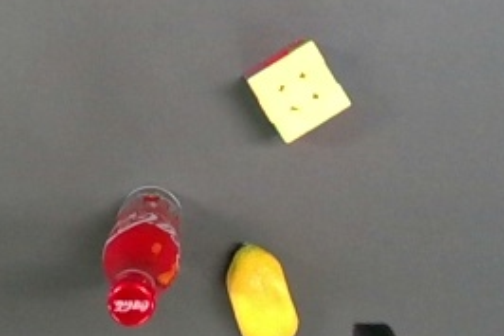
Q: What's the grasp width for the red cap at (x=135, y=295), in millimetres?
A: I'd estimate 27 millimetres.
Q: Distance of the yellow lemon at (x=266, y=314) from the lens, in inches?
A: About 22.2 inches from the camera.
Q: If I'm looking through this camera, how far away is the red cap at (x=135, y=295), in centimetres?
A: 42.2 centimetres, roughly.
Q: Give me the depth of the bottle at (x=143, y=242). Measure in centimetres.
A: Estimated at 47.5 centimetres.
